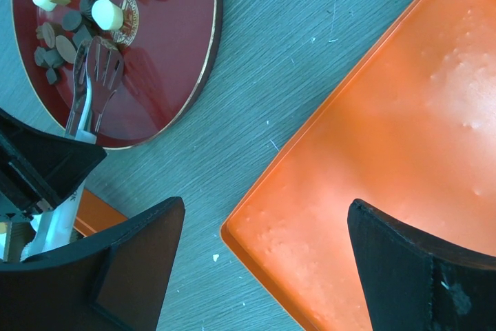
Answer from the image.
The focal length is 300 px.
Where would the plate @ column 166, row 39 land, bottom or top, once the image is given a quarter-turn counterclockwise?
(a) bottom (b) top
(a)

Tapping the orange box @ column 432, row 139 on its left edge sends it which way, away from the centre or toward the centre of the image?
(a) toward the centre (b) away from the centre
(b)

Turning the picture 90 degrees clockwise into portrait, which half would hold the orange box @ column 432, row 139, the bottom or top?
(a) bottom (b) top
(a)

